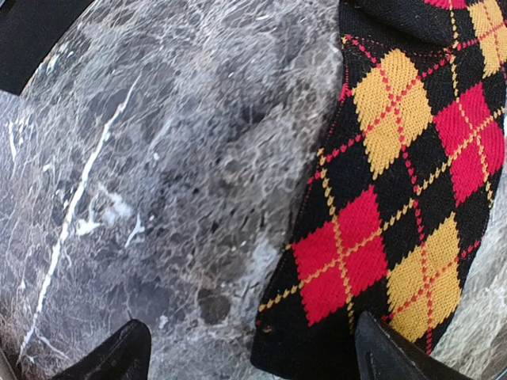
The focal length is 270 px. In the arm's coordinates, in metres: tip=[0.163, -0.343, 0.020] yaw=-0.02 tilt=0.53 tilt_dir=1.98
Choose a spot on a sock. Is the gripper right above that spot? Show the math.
Sock: at (391, 222)
Spot straight below the gripper: (258, 322)
Gap right in the image ≈ 0.050 m
Gap up in the image ≈ 0.039 m
Image right, in the arm's axes = (cos(yaw), sin(yaw)) = (cos(-0.02), sin(-0.02)) = (1.000, -0.020)
Image up, in the arm's axes = (-sin(yaw), cos(yaw)) = (0.020, 1.000)
Move = gap right × image right + gap up × image up = 0.050 × (1.000, -0.020) + 0.039 × (0.020, 1.000) = (0.051, 0.038) m
Goal = tip + move = (0.163, -0.343) + (0.051, 0.038) = (0.214, -0.305) m
Length of the move = √(0.051² + 0.038²) = 0.064 m
Lined up (within 0.02 m)? 0.064 ≥ 0.02, so no
